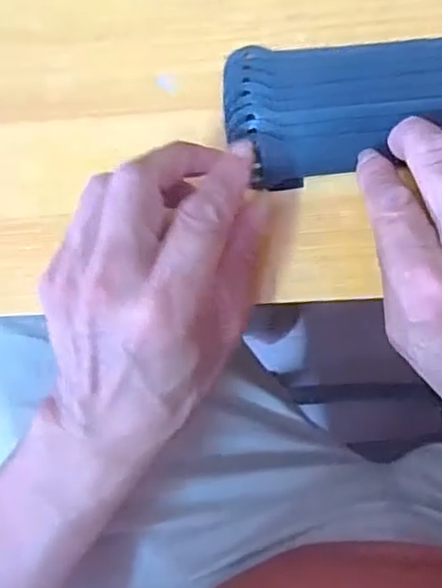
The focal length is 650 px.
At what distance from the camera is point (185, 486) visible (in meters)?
0.399

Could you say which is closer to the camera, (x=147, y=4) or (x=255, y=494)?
(x=147, y=4)

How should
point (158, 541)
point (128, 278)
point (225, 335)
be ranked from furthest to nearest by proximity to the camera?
point (158, 541) → point (225, 335) → point (128, 278)

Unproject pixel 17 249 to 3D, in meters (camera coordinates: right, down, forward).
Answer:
(-0.104, -0.024, 0.351)

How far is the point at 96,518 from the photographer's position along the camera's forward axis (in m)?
0.314

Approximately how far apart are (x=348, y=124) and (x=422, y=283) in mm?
107

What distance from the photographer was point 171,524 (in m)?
0.391

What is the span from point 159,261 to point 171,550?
0.647 ft

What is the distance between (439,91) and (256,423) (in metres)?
0.237

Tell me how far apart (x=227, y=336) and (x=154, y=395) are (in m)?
0.040

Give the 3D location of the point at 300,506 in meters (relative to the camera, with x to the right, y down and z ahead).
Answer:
(0.050, 0.129, 0.416)

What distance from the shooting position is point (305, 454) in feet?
1.402

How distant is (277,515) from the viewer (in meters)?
0.412

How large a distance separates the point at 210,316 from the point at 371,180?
3.57 inches

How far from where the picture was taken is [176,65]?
1.082 ft

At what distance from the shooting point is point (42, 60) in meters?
0.337

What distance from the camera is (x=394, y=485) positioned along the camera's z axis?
422mm

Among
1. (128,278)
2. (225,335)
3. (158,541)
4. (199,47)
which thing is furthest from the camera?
(158,541)

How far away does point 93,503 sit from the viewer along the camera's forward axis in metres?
0.310

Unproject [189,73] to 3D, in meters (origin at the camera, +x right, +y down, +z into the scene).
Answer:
(-0.016, -0.114, 0.330)

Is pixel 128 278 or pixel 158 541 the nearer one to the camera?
pixel 128 278

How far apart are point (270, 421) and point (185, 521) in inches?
3.21

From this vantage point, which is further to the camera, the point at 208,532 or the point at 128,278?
the point at 208,532
